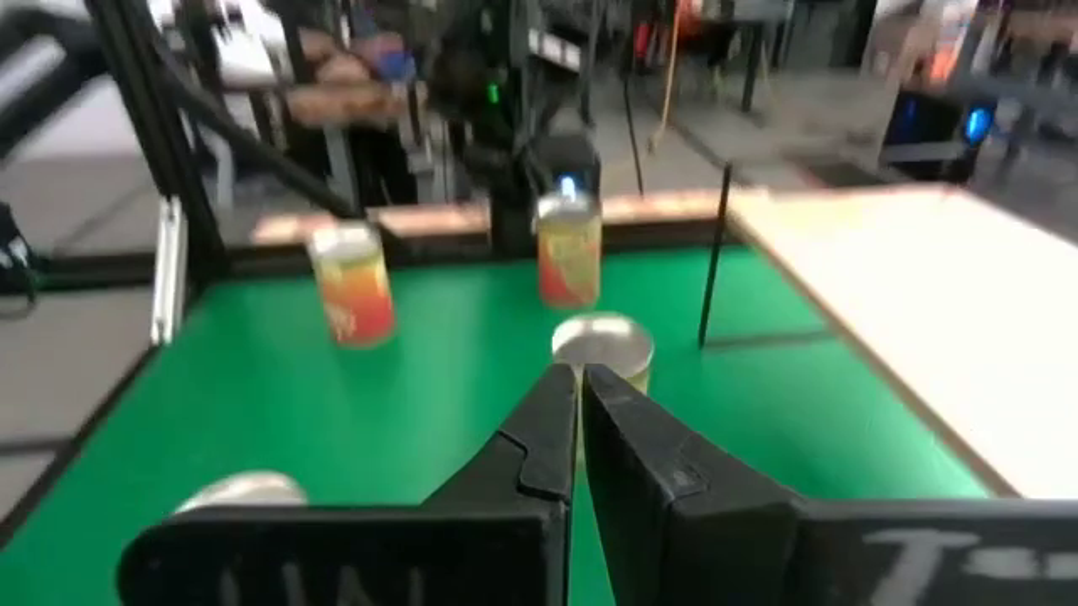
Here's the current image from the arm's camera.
Whats the length of the can @ <342, 244>
Reply in plain English.
Answer:
It's about 118 mm long.
Not the length, the width: how wide is the can @ <342, 244>? Reply in plain English.
Answer:
The can @ <342, 244>: about 60 mm.
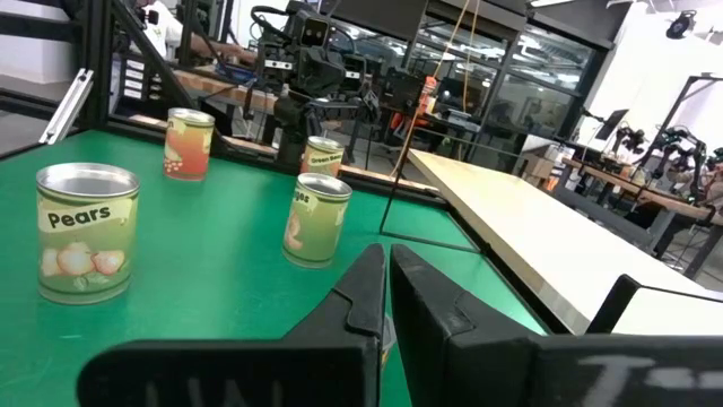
Whats the length of the tall can @ <189, 131>
Reply in plain English.
Answer:
It's about 105 mm long.
